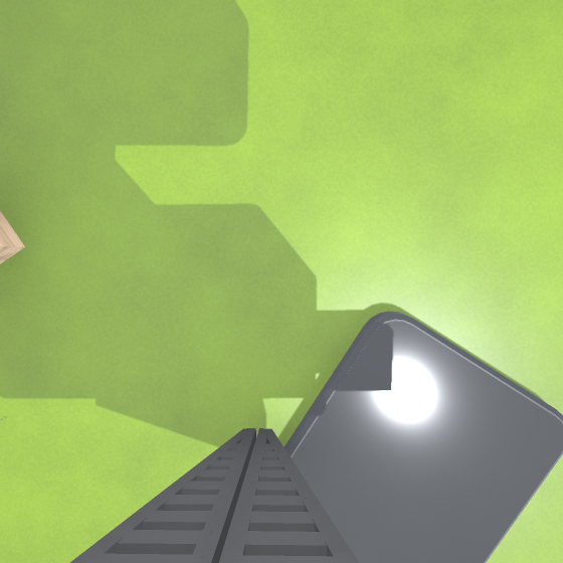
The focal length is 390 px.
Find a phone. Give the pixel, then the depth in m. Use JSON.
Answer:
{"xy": [422, 447], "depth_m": 0.117}

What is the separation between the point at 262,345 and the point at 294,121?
6.9cm

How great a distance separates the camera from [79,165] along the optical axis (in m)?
0.121

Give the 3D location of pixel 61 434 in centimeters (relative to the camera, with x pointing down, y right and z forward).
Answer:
(4.9, -7.1, 12.7)

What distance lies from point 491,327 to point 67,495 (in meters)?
0.145

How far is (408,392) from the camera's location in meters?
0.116

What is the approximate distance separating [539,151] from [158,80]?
117 millimetres

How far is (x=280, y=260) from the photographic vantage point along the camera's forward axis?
12.2cm

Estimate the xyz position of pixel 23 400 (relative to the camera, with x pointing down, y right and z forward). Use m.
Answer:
(0.038, -0.083, 0.126)

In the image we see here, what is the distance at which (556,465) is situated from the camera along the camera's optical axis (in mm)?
125

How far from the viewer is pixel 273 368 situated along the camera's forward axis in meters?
0.124

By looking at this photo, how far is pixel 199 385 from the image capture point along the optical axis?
125mm

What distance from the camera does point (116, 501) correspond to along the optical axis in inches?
5.04

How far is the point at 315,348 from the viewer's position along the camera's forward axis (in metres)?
0.124

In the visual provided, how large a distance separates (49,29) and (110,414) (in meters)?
0.120
